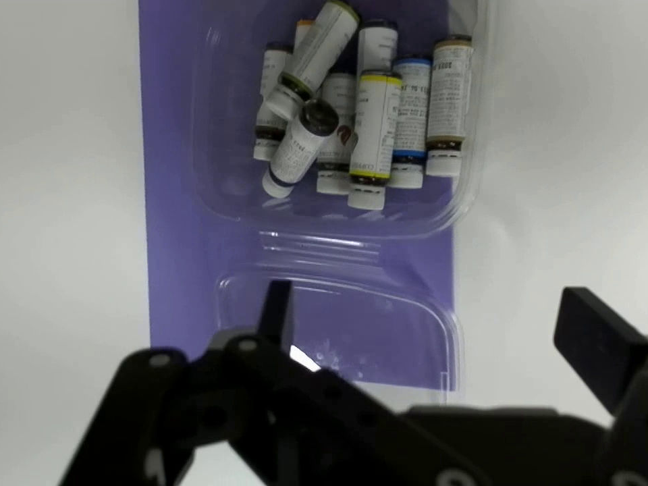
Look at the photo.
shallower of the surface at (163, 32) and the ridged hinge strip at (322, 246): the ridged hinge strip at (322, 246)
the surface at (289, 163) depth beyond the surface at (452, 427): 9 in
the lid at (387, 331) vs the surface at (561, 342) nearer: the surface at (561, 342)
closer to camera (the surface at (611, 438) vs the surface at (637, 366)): the surface at (611, 438)
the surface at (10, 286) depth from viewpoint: 21 in
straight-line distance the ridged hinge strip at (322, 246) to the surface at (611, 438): 11 in
